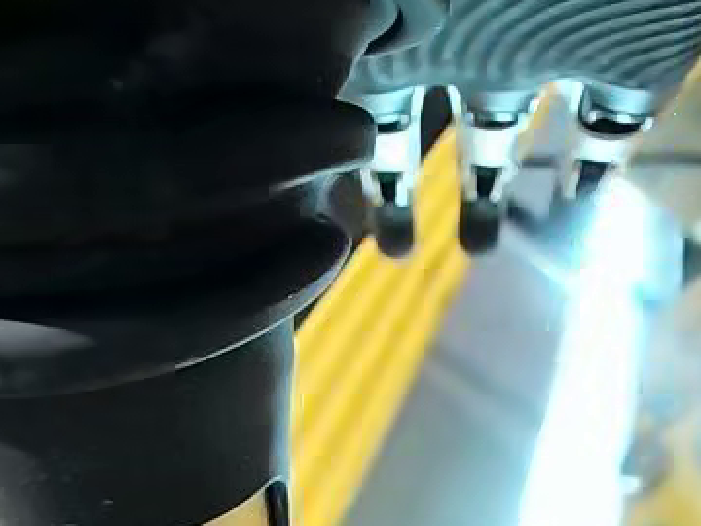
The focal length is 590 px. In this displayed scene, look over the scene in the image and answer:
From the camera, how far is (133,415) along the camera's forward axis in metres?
0.066

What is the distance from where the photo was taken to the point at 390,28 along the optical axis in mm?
76

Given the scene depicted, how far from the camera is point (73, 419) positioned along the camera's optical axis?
64 mm

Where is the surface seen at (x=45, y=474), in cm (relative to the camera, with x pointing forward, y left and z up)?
(6.6, 3.3, -2.3)

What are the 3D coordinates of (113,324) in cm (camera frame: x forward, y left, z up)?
(5.8, 2.2, -0.6)

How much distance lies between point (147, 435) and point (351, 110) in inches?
1.73

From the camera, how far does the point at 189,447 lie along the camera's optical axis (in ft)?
0.228

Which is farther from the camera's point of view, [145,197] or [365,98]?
[365,98]

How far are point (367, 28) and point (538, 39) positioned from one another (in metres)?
0.042

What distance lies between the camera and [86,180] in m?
0.054

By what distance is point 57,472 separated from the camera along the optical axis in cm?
6.6

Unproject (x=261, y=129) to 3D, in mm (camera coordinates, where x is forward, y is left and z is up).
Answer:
(60, 8, 13)

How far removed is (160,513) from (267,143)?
1.81 inches

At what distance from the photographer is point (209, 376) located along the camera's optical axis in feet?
0.222

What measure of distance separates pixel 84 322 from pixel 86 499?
24mm

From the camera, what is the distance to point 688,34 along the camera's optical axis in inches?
3.85

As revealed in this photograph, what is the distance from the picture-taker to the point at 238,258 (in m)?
0.065

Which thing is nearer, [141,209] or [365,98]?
[141,209]

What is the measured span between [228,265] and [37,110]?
0.070 feet

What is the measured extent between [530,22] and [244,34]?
0.056m
